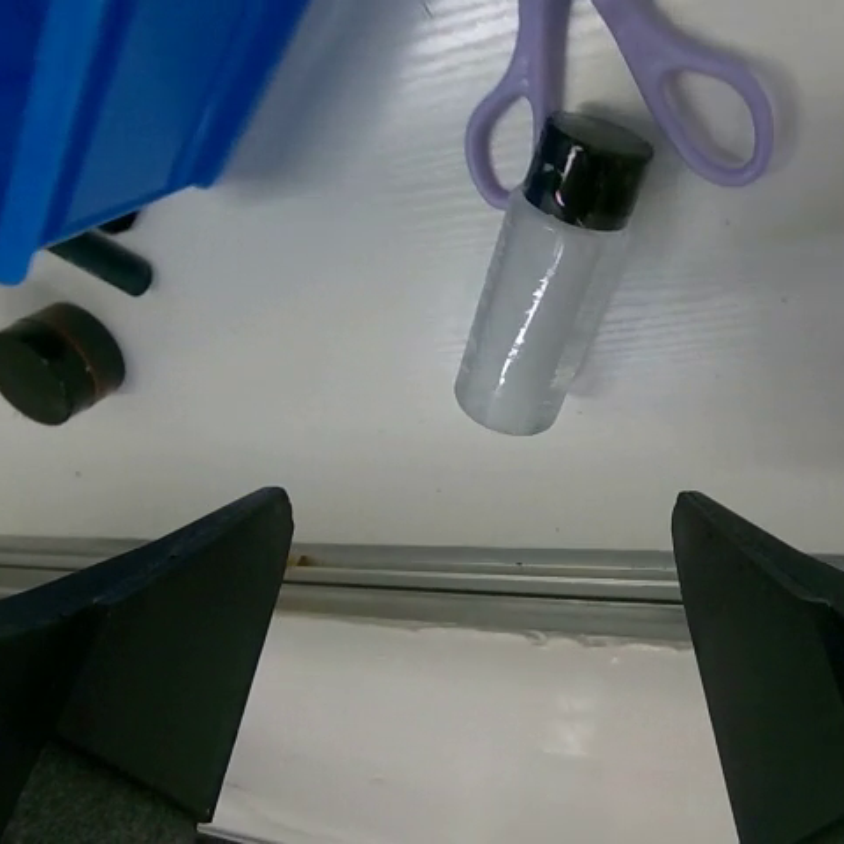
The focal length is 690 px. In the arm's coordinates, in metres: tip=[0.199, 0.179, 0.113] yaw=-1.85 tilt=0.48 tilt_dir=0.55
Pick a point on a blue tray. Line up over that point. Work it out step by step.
Blue tray: at (78, 109)
Spot straight below the gripper: (573, 364)
Gap right in the picture ~ -0.095 m
Gap up in the picture ~ 0.075 m
Picture right, in the arm's axes = (cos(yaw), sin(yaw)) = (cos(-1.85), sin(-1.85)) = (-0.276, -0.961)
Picture up, in the arm's axes = (-sin(yaw), cos(yaw)) = (0.961, -0.276)
Move = gap right * picture right + gap up * picture up = -0.095 * (-0.276, -0.961) + 0.075 * (0.961, -0.276) = (0.098, 0.071) m
New position = tip + move = (0.199, 0.179) + (0.098, 0.071) = (0.297, 0.250) m
Length of the move = sqrt(0.098**2 + 0.071**2) = 0.121 m
Lined up before moving (within 0.02 m)? 0.121 >= 0.02, so no
